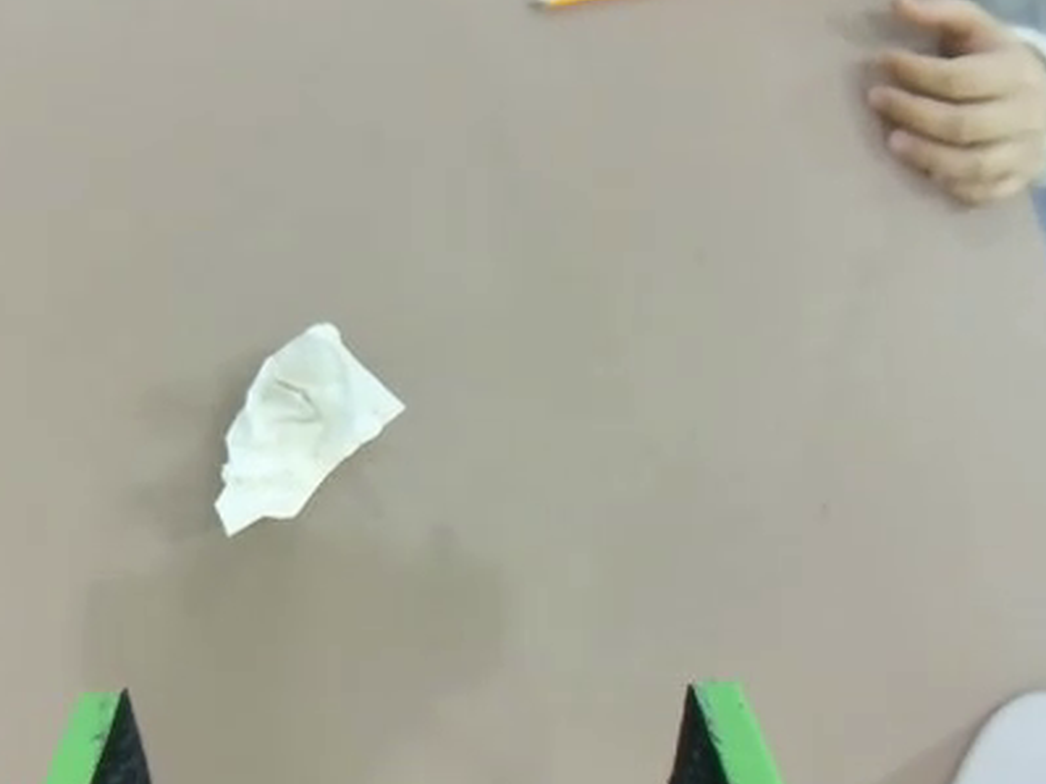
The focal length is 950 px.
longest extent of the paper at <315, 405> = 7.2 cm
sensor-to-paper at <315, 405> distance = 34.9 cm
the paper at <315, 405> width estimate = 4.1 cm
